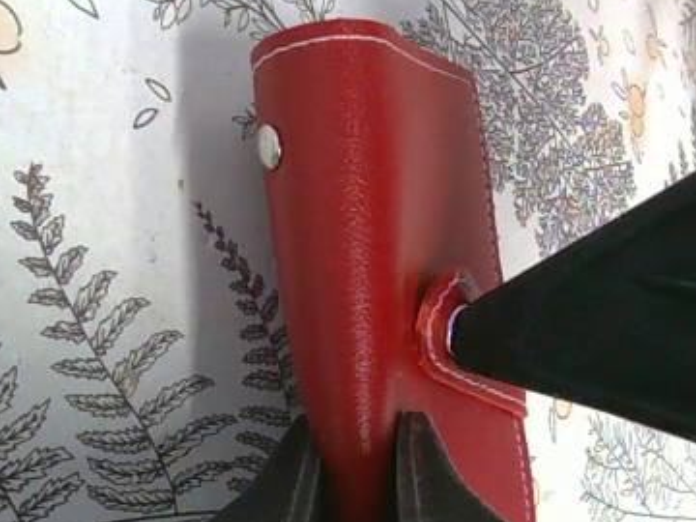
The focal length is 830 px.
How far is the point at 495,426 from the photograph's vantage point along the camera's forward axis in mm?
167

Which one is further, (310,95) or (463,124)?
(463,124)

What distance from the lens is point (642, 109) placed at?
10.46 inches

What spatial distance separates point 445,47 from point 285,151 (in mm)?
80

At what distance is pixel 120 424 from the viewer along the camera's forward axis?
0.12 m

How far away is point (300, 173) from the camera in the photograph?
0.12 metres

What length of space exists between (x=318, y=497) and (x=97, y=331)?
0.04 meters

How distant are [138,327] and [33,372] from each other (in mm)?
18

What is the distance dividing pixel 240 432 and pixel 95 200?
0.148ft

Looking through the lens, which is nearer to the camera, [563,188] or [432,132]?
[432,132]

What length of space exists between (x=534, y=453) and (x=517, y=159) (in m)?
0.07

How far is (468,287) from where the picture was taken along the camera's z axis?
0.16 meters

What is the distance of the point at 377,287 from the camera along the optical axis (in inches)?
4.75

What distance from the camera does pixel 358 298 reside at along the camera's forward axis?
0.12 meters

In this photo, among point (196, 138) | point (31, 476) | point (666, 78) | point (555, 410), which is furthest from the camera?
point (666, 78)

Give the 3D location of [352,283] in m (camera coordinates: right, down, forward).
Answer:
(0.001, 0.003, 0.119)

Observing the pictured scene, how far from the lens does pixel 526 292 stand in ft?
0.47

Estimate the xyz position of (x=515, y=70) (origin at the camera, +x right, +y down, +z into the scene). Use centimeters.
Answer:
(4.2, -4.7, 21.1)

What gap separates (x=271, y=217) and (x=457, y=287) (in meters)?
0.04

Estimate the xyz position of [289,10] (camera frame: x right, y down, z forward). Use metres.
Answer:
(-0.010, -0.045, 0.155)

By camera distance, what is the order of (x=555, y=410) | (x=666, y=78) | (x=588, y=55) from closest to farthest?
(x=555, y=410) → (x=588, y=55) → (x=666, y=78)

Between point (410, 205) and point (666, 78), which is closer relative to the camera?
point (410, 205)

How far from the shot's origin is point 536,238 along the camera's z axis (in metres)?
0.21
